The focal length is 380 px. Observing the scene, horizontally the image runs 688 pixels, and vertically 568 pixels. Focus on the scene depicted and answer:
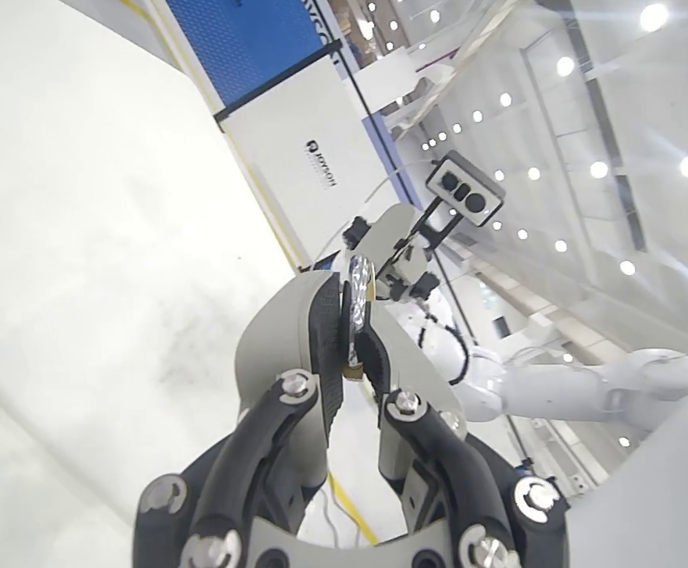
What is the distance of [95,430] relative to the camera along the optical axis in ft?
0.697

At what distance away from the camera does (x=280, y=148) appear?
3022mm

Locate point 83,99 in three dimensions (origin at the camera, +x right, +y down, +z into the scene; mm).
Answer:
(-240, -170, 348)

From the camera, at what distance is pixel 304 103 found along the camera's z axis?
2917 mm

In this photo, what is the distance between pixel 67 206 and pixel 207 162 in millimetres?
329

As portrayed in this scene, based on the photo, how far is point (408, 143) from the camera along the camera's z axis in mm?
7764

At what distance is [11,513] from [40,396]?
0.059m

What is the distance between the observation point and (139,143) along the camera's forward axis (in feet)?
1.338

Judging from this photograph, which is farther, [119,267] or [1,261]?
[119,267]

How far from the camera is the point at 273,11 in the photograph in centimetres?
274.2

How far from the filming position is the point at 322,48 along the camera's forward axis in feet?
9.186

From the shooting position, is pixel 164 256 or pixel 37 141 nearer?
pixel 37 141

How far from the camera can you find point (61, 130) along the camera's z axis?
0.302 m

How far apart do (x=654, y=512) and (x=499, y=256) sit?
7658mm

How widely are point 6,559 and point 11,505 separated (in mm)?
22

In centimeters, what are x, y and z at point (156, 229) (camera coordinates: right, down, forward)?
(-18.2, -5.3, 36.8)

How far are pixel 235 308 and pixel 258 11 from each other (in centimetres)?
307.8

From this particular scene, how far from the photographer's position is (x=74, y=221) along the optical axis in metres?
0.273

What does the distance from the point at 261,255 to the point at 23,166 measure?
38.1 centimetres

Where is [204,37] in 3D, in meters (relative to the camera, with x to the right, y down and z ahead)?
(-1.029, -1.806, 2.808)

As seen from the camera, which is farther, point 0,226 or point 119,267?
point 119,267

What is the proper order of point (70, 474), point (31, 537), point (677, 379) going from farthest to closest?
point (677, 379)
point (70, 474)
point (31, 537)

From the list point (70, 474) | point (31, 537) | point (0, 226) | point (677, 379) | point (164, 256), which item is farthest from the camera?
point (677, 379)
